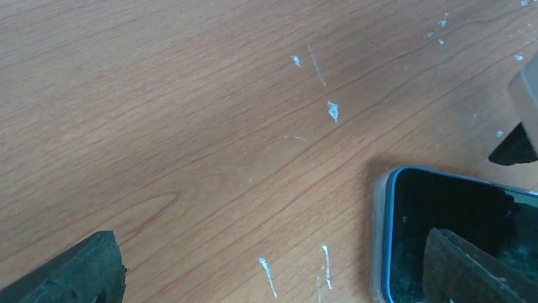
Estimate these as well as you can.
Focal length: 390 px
How far away from the fingertips is the phone located at [522, 226]? Answer: 17.4 centimetres
